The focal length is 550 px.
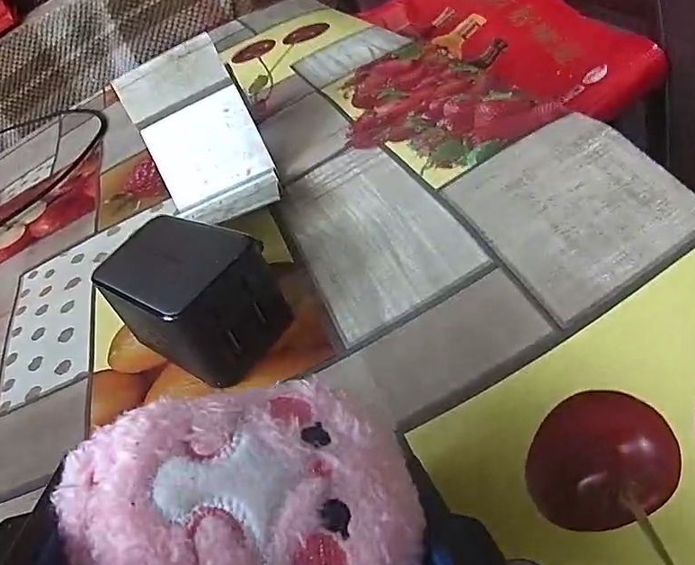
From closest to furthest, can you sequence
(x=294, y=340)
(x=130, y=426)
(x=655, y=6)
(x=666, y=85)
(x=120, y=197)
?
(x=130, y=426) < (x=294, y=340) < (x=120, y=197) < (x=655, y=6) < (x=666, y=85)

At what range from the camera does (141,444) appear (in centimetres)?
8.7

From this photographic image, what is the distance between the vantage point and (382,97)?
292 millimetres

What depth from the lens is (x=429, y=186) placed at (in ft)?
0.707

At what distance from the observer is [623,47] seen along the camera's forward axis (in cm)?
42.8

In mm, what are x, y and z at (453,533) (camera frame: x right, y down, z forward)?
(19, 42, 86)

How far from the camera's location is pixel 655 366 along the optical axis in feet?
0.425

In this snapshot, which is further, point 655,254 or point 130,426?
point 655,254

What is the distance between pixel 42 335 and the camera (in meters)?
0.237

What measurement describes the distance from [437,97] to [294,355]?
0.158 meters

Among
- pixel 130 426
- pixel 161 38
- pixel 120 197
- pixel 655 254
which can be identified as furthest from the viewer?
pixel 161 38

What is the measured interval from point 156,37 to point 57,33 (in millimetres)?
128

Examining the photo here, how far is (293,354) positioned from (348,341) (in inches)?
0.77

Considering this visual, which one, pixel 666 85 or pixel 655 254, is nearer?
pixel 655 254

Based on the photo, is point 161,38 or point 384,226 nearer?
point 384,226

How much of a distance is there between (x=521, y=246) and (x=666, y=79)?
0.380 m

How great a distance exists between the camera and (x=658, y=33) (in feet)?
1.337

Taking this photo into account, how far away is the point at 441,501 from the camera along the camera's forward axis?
0.096 m

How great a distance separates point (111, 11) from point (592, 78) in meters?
0.518

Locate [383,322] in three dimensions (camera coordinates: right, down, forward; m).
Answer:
(0.012, 0.013, 0.178)

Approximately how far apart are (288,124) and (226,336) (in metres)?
0.175

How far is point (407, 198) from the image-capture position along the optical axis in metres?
0.216

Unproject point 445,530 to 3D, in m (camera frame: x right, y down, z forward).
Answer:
(0.018, 0.041, 0.087)
